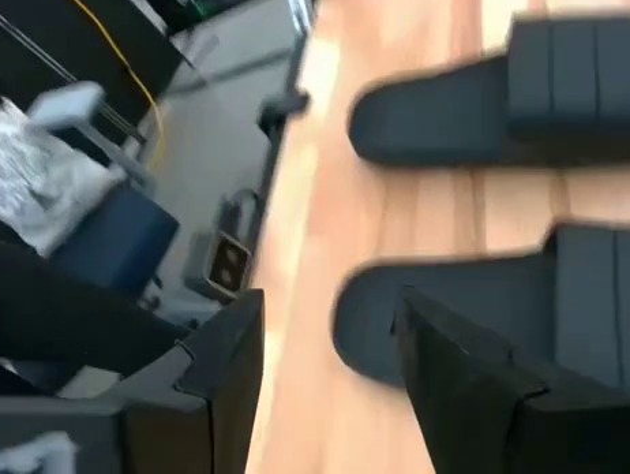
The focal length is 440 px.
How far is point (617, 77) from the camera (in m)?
0.231
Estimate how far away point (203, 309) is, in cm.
105.7
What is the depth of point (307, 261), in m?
0.353
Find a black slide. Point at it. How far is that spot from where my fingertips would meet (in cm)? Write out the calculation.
Where the fingertips would meet: at (328, 305), depth ≈ 10.9 cm
Black slide: at (597, 93), depth ≈ 23.2 cm
Forward = object depth - fingertip depth = 23.2 - 10.9 = 12.3 cm
Right of the fingertips ≈ 15.6 cm
Down from the fingertips ≈ -9.1 cm
Total distance = √(forward² + right² + down²) = √(12.3² + 15.6² + (-9.1)²) = 21.9 cm
